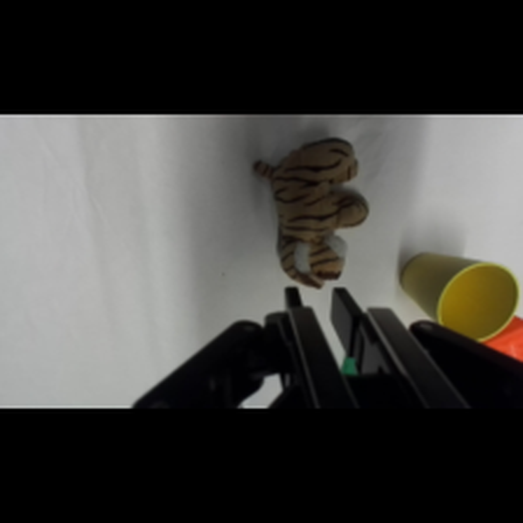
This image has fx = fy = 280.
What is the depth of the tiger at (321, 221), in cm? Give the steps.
Physical size ≈ 12.3 cm
Edges: (300, 147), (336, 275)
Apparent size = √((336 − 300)² + (275 − 147)²) = 133 px
Depth = focal length × physical size / apparent size = 280 × 12.3 / 133 = 25.9 cm
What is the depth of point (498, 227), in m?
0.331
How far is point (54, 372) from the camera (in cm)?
32.9
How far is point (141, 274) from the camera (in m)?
0.311
